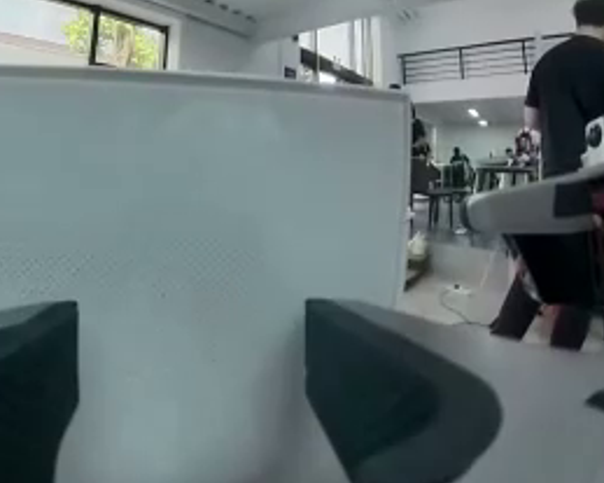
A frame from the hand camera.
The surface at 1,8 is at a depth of 1790 millimetres.
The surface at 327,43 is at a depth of 5525 millimetres.
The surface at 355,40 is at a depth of 5896 millimetres.
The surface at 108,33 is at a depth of 2706 millimetres.
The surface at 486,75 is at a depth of 5713 millimetres.
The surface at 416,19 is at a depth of 5767 millimetres.
